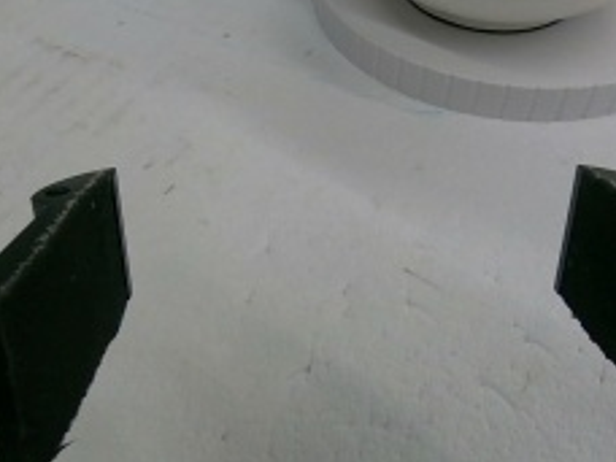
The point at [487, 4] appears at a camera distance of 19.7 cm.
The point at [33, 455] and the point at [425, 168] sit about 15.1 cm from each other.
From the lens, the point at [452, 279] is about 17.0 cm away.
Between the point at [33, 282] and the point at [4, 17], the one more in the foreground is the point at [33, 282].
